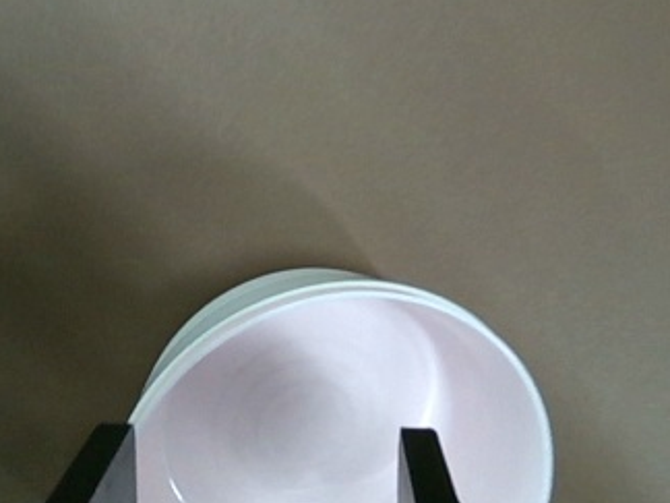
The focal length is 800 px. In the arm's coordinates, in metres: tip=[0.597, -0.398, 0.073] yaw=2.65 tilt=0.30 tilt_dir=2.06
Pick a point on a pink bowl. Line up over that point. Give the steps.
Pink bowl: at (311, 415)
Going straight down, the gripper lands at: (215, 313)
Gap right in the image ≈ 0.026 m
Gap up in the image ≈ -0.032 m
Image right, in the arm's axes = (cos(yaw), sin(yaw)) = (cos(2.65), sin(2.65)) = (-0.882, 0.472)
Image up, in the arm's axes = (-sin(yaw), cos(yaw)) = (-0.472, -0.882)
Move = gap right × image right + gap up × image up = 0.026 × (-0.882, 0.472) + (-0.032) × (-0.472, -0.882) = (-0.008, 0.040) m
Goal = tip + move = (0.597, -0.398) + (-0.008, 0.040) = (0.589, -0.358) m
Length of the move = √((-0.008)² + 0.040²) = 0.041 m
Lined up before the move (within 0.02 m)? 0.041 ≥ 0.02, so no
